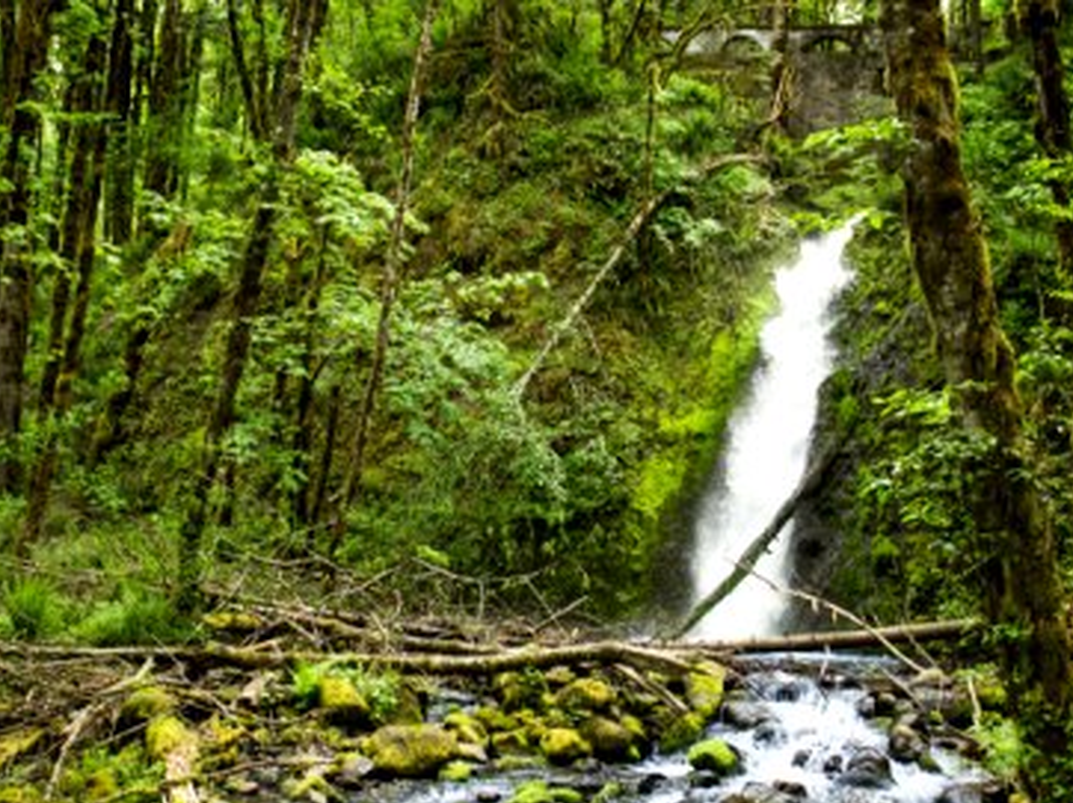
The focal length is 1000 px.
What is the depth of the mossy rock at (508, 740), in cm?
865.6
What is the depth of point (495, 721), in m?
9.05
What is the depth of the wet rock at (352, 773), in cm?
758.4
